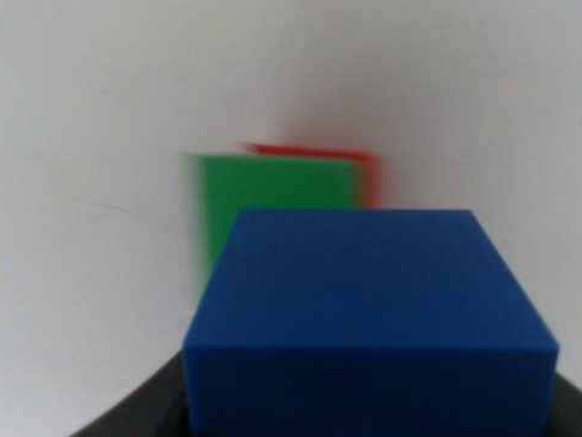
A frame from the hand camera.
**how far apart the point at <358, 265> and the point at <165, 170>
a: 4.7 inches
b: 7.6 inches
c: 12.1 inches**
b: 7.6 inches

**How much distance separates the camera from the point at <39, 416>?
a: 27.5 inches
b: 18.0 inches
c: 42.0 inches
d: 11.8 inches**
d: 11.8 inches

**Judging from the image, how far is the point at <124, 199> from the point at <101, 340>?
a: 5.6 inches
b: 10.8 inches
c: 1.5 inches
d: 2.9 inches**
d: 2.9 inches

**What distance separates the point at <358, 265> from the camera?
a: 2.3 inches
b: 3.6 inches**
b: 3.6 inches

